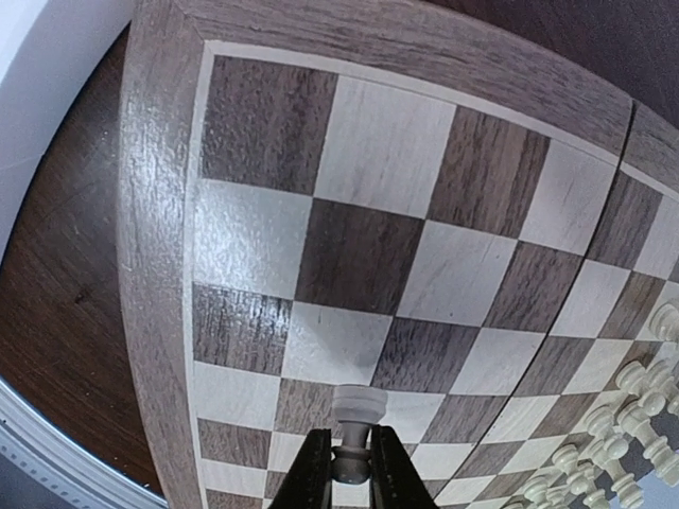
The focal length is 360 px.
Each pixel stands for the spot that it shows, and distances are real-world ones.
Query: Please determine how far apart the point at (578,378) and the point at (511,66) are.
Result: About 12.6 centimetres.
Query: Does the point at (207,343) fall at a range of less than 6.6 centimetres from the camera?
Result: No.
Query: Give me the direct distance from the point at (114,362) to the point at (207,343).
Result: About 7.6 centimetres.
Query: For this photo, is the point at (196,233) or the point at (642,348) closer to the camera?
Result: The point at (196,233).
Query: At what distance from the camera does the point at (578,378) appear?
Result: About 12.5 centimetres.
